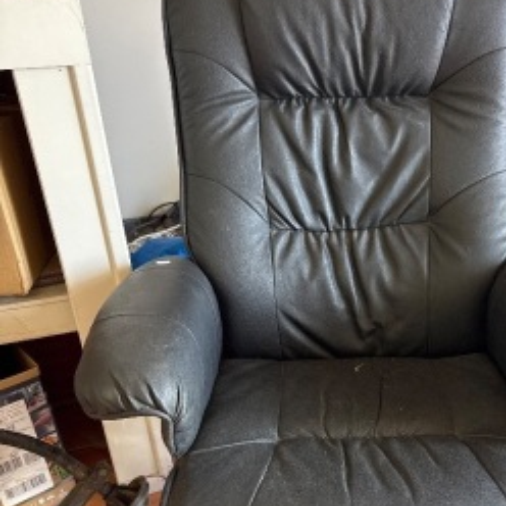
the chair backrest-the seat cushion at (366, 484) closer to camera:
The seat cushion
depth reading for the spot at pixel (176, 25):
119 cm
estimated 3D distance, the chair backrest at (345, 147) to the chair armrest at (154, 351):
48 cm
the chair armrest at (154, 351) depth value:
100 cm
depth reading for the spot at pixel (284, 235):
129 cm
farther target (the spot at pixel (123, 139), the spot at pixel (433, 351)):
The spot at pixel (123, 139)
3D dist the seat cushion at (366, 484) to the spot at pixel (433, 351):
38 cm
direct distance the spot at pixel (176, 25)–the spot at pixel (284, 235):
34 cm
